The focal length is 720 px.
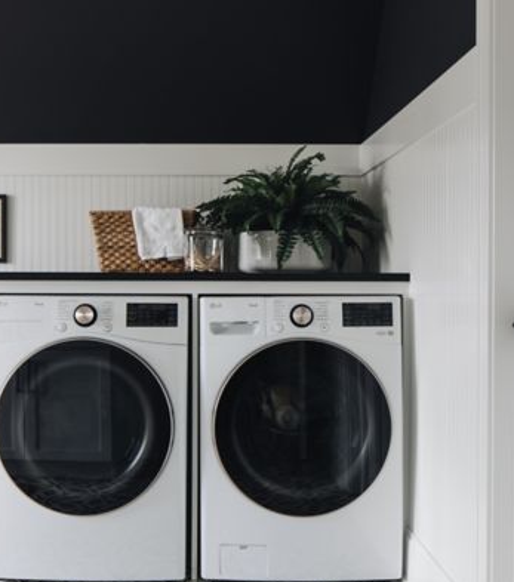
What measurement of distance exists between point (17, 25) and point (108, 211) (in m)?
0.79

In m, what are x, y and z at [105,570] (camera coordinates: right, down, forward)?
(-0.48, 0.89, 2.24)

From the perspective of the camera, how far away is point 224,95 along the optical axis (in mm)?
3009

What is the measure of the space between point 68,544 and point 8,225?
1460 mm

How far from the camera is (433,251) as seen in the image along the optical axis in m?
2.15

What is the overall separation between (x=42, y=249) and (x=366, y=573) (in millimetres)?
1857

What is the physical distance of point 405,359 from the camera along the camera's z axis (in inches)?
94.2

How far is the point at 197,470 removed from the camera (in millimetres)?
2280

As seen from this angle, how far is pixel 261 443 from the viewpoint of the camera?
228 centimetres

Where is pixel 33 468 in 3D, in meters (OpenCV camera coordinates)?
(-0.71, 0.56, 2.22)

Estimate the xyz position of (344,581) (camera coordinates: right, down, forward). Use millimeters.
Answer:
(282, 936, 2301)

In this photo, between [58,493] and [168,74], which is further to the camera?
[168,74]

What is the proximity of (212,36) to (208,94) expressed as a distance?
0.74ft

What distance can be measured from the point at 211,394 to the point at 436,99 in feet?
3.60

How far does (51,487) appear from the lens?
2219 mm

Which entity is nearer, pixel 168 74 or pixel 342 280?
pixel 342 280

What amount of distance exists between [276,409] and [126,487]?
535 millimetres

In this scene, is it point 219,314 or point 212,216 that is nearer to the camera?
point 219,314

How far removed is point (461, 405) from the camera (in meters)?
1.91

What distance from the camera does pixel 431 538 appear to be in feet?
6.99

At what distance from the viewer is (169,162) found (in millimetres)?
3085
